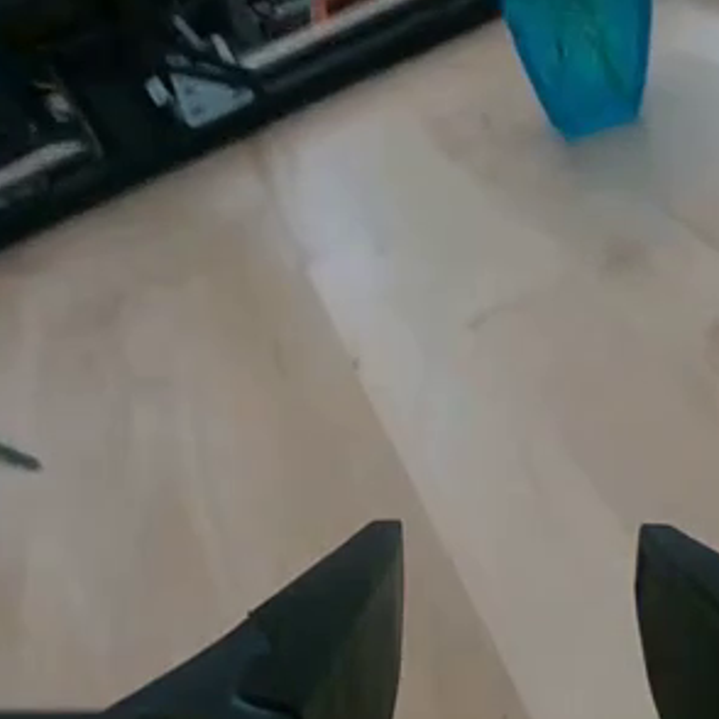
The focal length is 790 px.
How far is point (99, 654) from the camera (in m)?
0.245
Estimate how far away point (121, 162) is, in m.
0.525
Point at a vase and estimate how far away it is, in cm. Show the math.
Position in the image: (578, 42)
Endpoints: (517, 56), (649, 56)
Span in the image = 649 − 517 = 132 px
True span ≈ 6.1 cm
Distance = focal length × true span ÷ span in the image = 790 × 6.1 ÷ 132 = 36.5 cm
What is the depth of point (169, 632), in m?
0.243
